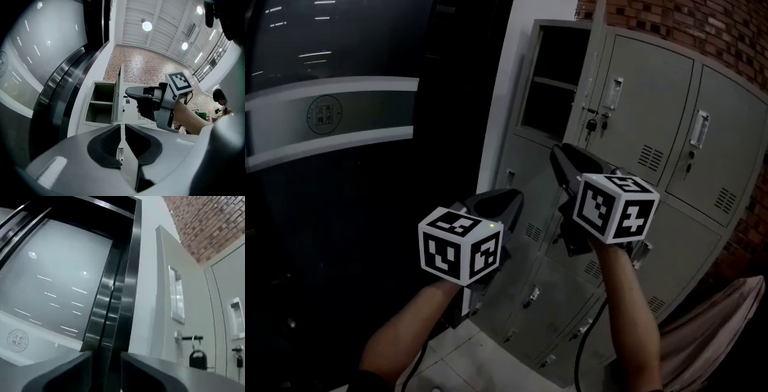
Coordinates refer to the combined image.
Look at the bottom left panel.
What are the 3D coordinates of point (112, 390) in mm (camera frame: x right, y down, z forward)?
(-30, 383, 387)

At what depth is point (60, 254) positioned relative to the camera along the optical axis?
0.793 meters

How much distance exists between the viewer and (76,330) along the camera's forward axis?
0.638 meters

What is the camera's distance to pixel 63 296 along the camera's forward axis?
683 mm

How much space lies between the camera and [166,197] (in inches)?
75.68

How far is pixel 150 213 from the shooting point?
129.5cm

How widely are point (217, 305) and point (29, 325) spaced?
2.771 feet

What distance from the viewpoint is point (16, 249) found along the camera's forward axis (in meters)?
0.652

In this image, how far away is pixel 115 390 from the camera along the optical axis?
391mm

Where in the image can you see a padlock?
(197,359)

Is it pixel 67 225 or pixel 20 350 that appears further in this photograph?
pixel 67 225

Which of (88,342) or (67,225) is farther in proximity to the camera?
(67,225)

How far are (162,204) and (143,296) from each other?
6.564ft

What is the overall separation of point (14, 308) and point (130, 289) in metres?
0.687

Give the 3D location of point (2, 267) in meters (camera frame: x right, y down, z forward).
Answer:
(-0.814, -0.189, 0.565)

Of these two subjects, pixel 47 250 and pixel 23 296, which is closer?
pixel 23 296

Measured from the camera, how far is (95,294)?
78.3cm

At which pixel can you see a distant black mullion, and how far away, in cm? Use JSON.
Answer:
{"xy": [114, 355], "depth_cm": 45.1}

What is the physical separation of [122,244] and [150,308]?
685 millimetres
